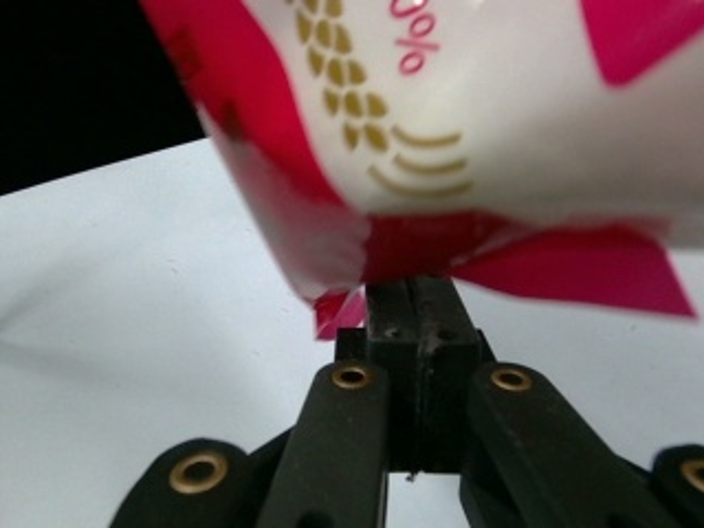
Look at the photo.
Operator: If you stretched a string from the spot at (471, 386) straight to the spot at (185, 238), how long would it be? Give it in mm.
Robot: 254 mm.
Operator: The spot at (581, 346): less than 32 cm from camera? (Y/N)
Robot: Y.
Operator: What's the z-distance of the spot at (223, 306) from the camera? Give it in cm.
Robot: 24.3 cm.
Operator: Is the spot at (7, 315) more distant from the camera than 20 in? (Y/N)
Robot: N.
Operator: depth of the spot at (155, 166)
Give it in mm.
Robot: 374 mm.
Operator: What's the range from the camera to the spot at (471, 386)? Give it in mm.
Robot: 71 mm.
